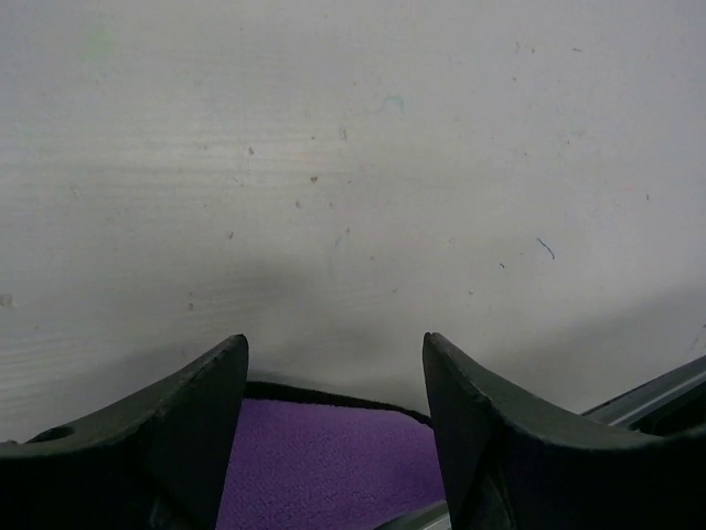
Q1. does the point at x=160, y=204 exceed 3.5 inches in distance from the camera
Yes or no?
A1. Yes

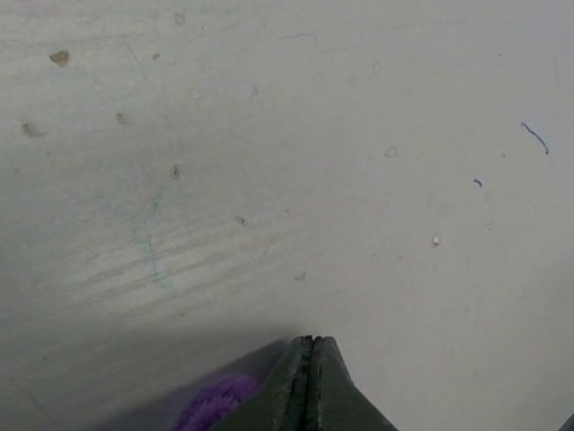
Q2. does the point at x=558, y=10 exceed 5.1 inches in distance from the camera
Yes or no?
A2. Yes

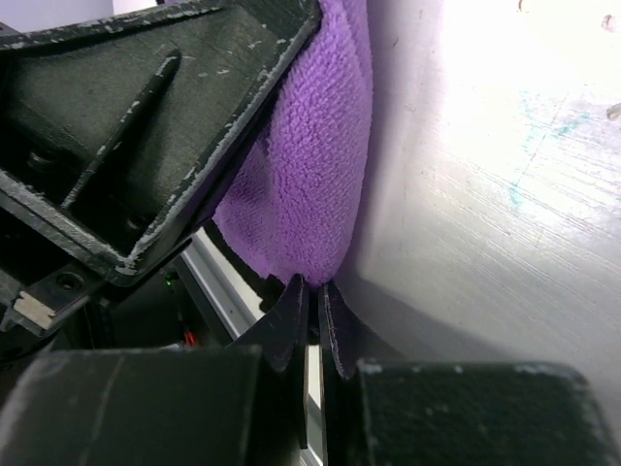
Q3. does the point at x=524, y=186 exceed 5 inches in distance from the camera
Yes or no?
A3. No

